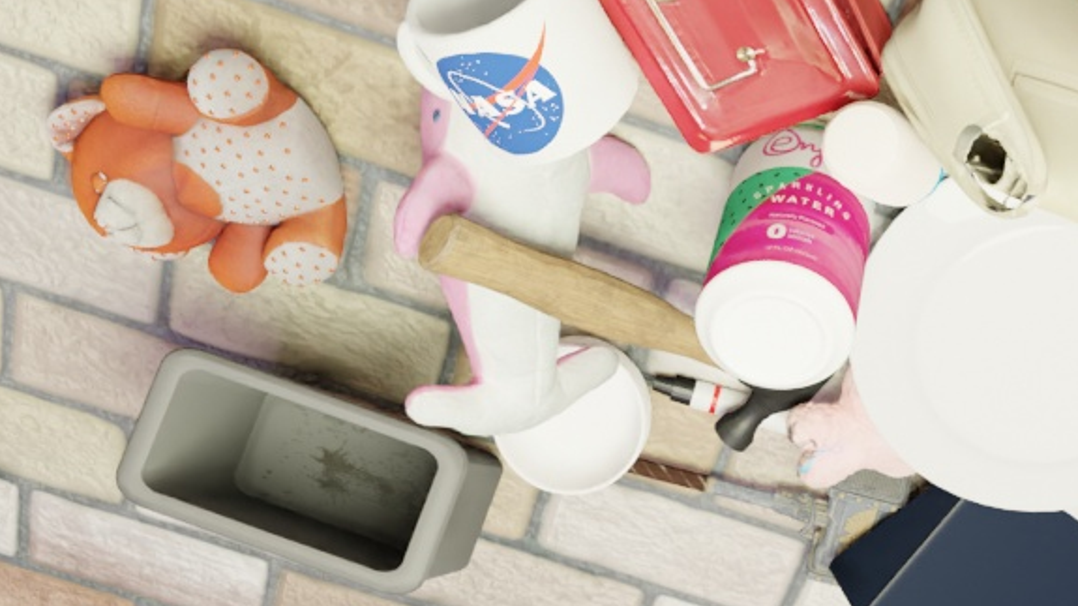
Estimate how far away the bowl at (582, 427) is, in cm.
115.4
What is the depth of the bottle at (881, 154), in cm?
98.0
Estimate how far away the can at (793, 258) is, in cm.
99.2
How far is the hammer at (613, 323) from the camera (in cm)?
102.8
